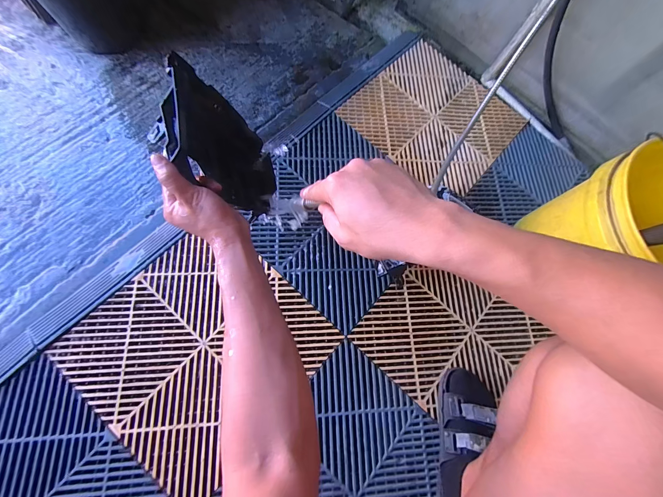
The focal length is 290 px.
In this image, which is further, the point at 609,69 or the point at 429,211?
the point at 609,69

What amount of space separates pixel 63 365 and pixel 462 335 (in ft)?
2.522

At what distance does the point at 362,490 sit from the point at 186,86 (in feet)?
2.307

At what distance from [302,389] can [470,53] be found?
3.301ft

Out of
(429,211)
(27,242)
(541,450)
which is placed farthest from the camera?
(27,242)

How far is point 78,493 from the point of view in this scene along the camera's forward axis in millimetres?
480

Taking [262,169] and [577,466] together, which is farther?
[262,169]

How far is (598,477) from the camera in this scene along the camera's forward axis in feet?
0.816

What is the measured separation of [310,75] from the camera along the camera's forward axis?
80.4cm

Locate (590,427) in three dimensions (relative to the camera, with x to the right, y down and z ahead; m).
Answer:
(0.224, 0.155, 0.252)

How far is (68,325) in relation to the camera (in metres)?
0.528

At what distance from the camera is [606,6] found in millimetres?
626

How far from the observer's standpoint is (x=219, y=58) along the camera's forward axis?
2.659ft

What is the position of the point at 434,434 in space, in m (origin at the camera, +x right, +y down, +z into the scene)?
(0.199, 0.360, 0.561)

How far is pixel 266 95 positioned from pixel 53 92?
54.3 cm

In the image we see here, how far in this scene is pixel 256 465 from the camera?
249 millimetres

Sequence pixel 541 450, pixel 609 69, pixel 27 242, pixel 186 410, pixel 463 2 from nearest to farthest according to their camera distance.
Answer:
pixel 541 450
pixel 186 410
pixel 27 242
pixel 609 69
pixel 463 2

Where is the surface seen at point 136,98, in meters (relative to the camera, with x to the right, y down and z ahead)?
(-0.504, -0.388, 0.746)

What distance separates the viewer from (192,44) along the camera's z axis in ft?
2.723

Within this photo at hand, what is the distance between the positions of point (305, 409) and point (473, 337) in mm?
478

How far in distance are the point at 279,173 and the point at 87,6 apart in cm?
60.8

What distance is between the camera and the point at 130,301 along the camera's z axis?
55.7cm

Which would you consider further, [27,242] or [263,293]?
[27,242]
